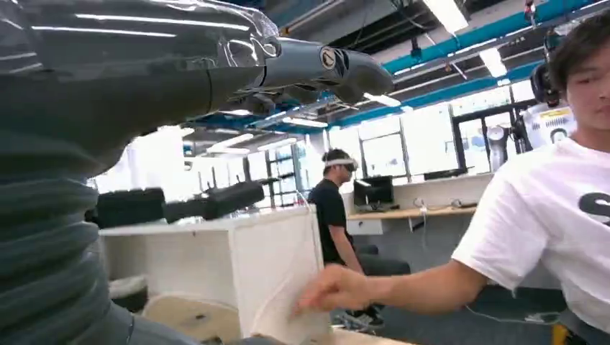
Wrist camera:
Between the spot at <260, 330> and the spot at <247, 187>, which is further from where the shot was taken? The spot at <247, 187>
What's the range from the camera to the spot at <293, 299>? 19.2 inches
